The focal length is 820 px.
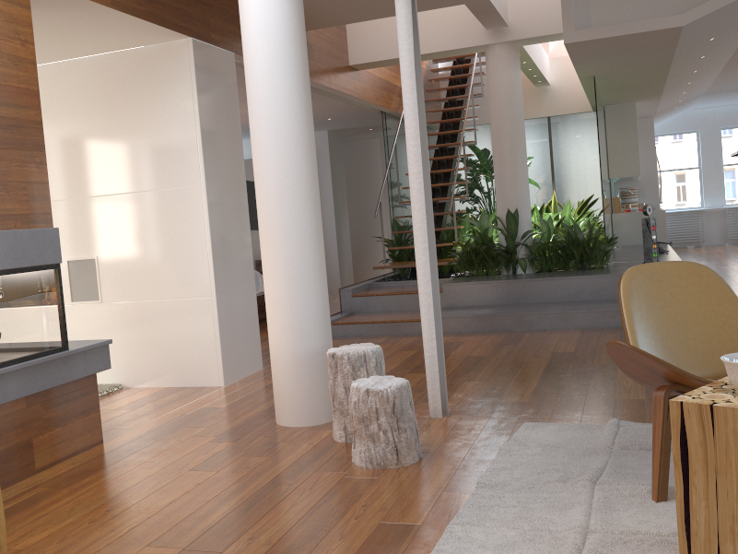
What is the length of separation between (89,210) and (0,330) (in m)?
2.22

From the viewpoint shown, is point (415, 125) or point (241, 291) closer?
point (415, 125)

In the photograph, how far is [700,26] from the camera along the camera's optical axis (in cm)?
658

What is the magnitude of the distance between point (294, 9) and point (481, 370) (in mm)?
2505

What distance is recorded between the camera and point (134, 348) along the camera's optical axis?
554cm

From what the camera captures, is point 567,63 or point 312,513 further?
point 567,63

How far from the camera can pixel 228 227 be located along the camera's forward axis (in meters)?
5.53

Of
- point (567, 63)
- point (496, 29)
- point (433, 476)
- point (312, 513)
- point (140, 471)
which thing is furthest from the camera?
point (567, 63)

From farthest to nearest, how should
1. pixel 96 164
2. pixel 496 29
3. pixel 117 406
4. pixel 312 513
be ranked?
1. pixel 496 29
2. pixel 96 164
3. pixel 117 406
4. pixel 312 513

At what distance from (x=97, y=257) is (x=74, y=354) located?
1799 mm

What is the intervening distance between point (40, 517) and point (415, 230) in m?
2.10

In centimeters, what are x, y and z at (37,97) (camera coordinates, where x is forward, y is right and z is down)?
(377, -155, -84)

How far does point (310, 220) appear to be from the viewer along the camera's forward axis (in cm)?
409

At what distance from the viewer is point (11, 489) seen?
3440 millimetres

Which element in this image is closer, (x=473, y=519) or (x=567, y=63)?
(x=473, y=519)

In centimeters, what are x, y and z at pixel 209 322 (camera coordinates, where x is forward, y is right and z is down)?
(535, -105, 30)

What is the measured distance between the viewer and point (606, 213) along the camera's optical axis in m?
9.16

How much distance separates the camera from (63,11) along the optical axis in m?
4.35

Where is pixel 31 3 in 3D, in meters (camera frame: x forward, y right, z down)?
(4.14, -1.74, -1.41)

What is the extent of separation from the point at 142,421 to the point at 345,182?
8.21m

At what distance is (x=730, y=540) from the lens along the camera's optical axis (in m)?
1.92

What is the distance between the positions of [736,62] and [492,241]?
14.5ft

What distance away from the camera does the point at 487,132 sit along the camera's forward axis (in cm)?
1220
